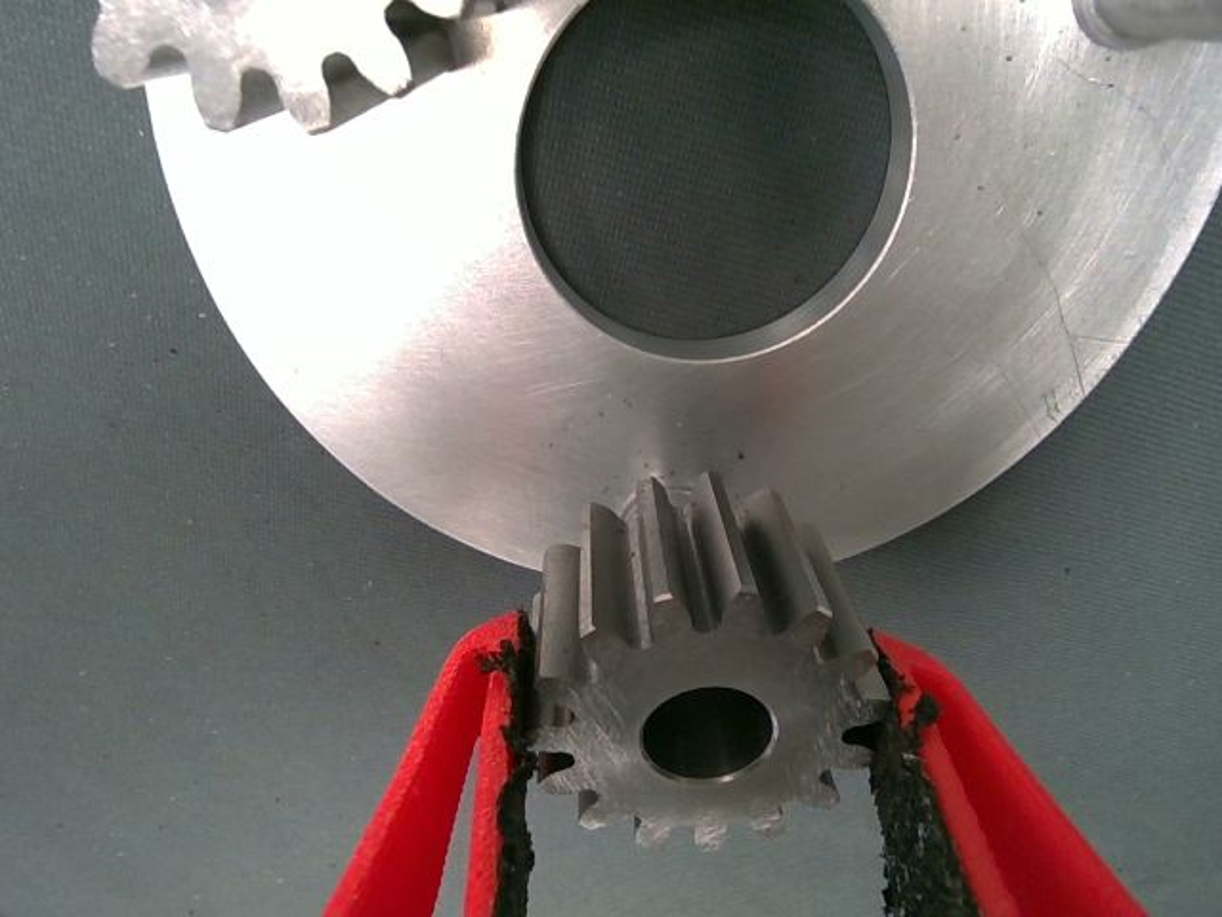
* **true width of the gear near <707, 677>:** 3.5 cm
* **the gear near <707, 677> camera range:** 7.8 cm
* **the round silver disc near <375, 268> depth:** 10.0 cm
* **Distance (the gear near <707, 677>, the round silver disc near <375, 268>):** 6.8 cm
